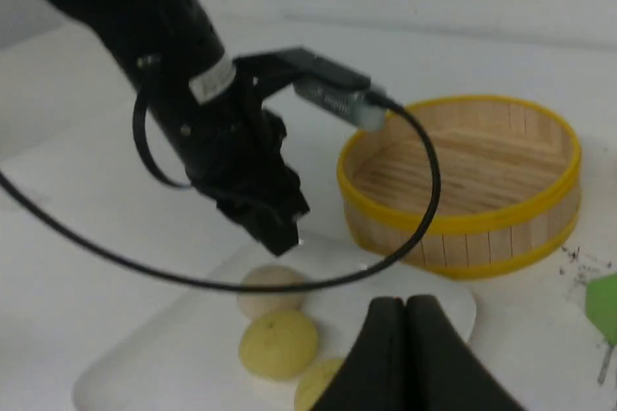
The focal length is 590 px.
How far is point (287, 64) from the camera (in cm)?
36.4
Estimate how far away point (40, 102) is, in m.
0.941
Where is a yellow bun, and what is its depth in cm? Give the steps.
Position in the image: (278, 344)
Endpoints: (240, 345), (317, 345)
Size in the image = 317 − 240 = 77 px
Physical size ≈ 5.3 cm
Depth = focal length × physical size ÷ size in the image = 590 × 5.3 ÷ 77 = 40.6 cm
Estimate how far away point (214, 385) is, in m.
0.419
